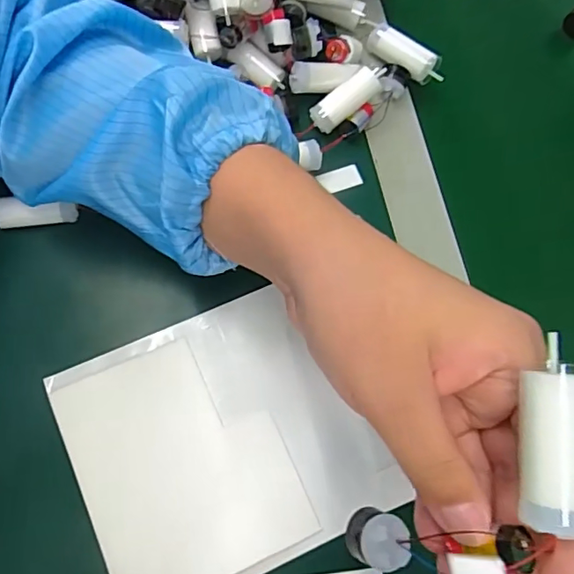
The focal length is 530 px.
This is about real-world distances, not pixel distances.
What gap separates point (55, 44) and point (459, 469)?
25.4 cm

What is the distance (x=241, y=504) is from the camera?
0.31 meters

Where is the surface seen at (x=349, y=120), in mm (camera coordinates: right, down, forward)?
(42, -116, 367)

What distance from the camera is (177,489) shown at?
0.31 meters

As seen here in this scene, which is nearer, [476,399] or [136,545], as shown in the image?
[476,399]

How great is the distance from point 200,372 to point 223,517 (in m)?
0.08

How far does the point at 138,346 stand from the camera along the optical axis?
32.2 cm

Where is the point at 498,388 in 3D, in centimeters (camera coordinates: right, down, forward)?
(7.3, 3.5, 19.4)

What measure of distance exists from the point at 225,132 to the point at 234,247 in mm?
53

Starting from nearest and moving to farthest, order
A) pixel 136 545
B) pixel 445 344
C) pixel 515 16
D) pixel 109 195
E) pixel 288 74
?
pixel 445 344 → pixel 109 195 → pixel 136 545 → pixel 288 74 → pixel 515 16

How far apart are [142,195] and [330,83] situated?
17.6cm

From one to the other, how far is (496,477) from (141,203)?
19.8 cm

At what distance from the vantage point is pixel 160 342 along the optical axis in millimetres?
324

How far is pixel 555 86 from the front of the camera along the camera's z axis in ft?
1.55

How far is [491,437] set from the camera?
0.21 m

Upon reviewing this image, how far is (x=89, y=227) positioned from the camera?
1.097 ft

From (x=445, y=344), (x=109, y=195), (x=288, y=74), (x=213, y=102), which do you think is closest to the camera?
(x=445, y=344)

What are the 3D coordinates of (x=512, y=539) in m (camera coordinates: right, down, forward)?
(0.078, 0.088, 0.196)

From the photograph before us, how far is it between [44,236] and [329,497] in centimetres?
24.2

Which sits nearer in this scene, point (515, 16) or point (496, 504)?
point (496, 504)

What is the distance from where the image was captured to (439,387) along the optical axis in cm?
20.3

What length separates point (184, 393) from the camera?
1.053ft
